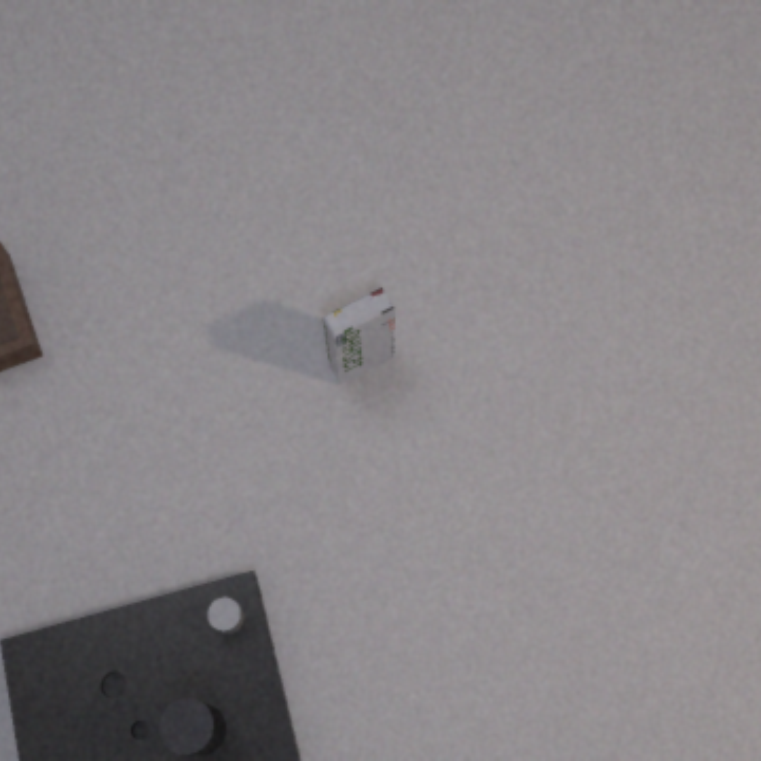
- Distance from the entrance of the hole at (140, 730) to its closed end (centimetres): 0.5cm
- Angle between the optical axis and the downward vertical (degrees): 19 deg
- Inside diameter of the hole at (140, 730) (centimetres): 0.7cm
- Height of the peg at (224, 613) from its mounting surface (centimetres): 1.1cm
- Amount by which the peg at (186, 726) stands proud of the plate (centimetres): 3.4cm
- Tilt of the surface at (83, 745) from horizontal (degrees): 0 deg
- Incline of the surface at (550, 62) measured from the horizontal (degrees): 0 deg
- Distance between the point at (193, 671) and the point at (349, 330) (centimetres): 14.2cm
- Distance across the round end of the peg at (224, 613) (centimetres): 1.2cm
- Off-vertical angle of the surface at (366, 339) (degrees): 0 deg
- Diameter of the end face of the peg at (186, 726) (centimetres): 1.9cm
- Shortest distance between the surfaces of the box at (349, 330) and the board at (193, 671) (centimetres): 8.6cm
